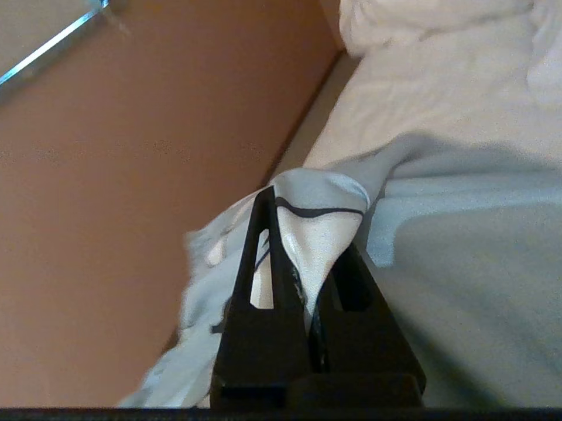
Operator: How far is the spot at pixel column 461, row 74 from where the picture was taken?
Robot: 83.2 cm
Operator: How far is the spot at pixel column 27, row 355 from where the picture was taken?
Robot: 108.4 cm
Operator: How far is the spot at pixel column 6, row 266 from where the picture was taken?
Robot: 104.7 cm
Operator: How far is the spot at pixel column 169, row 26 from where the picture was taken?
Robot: 147.0 cm
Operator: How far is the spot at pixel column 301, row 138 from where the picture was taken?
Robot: 201.9 cm
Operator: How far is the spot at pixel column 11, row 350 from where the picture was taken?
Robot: 105.4 cm
